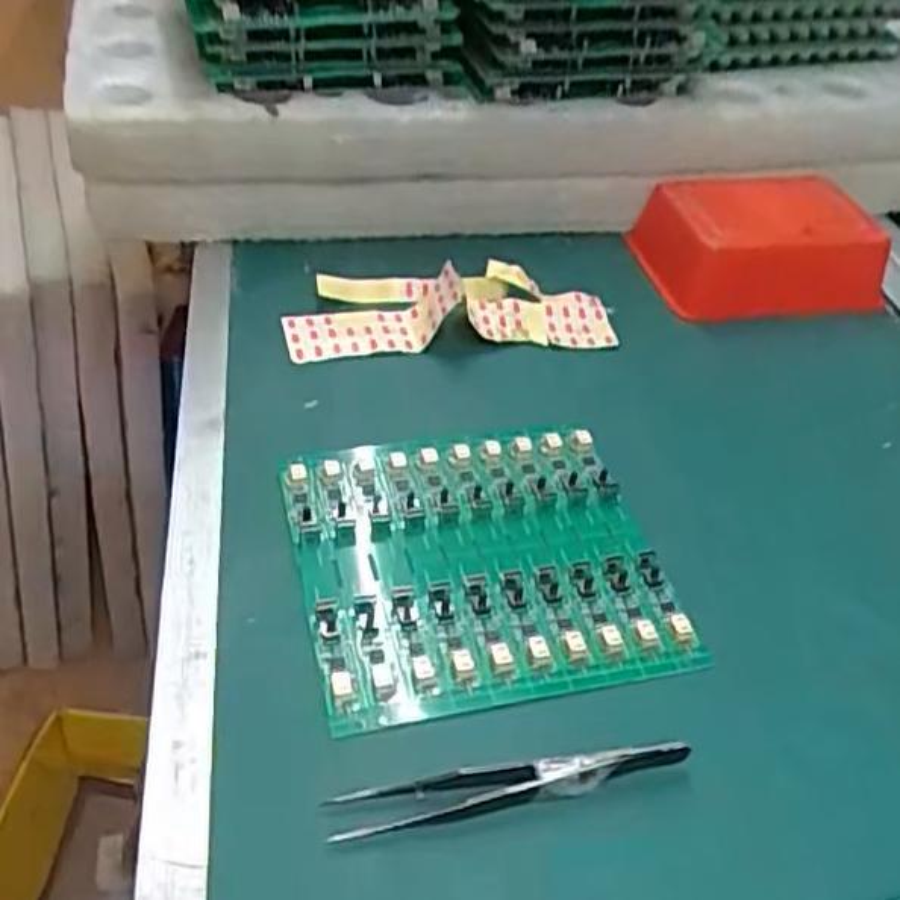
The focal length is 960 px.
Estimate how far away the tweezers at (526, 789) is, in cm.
30.3
